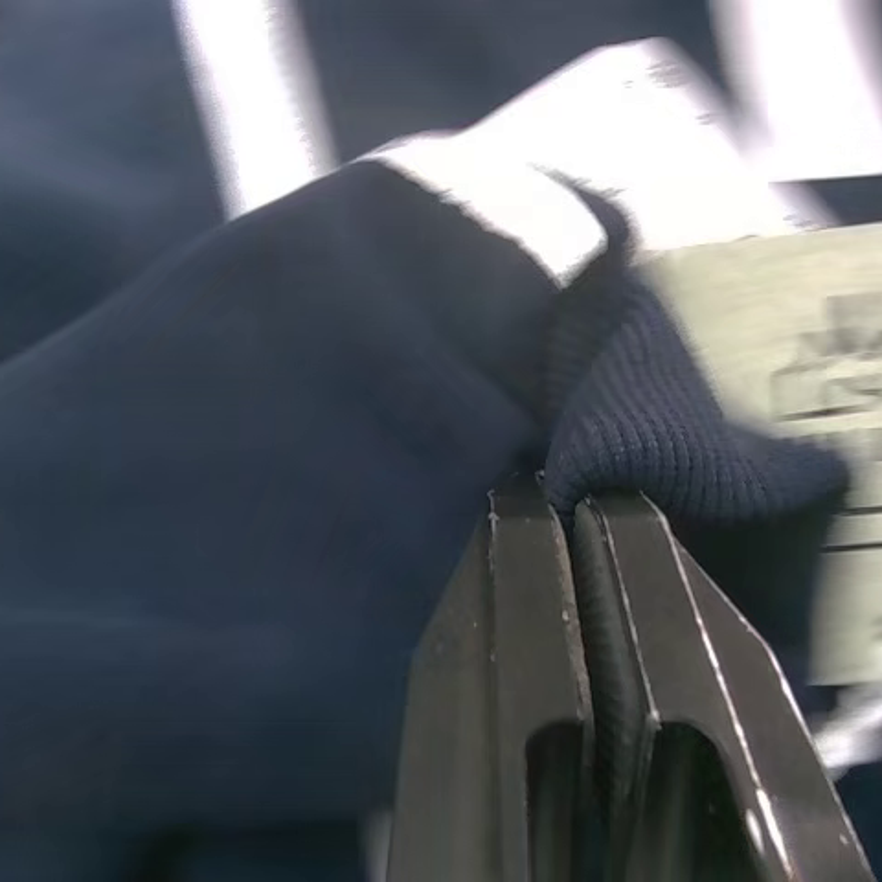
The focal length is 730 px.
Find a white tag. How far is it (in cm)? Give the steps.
Pixel: (631, 124)
Edge pixels: (547, 78), (790, 230)
Apparent size = sqrt((790 - 547)^2 + (230 - 78)^2) = 287 px
Physical size: about 5.1 cm
Distance from the camera = focal length * physical size / apparent size = 730 * 5.1 / 287 = 13.0 cm
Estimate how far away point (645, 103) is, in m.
0.13
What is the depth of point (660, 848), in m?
0.06
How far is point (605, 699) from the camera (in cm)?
6.5
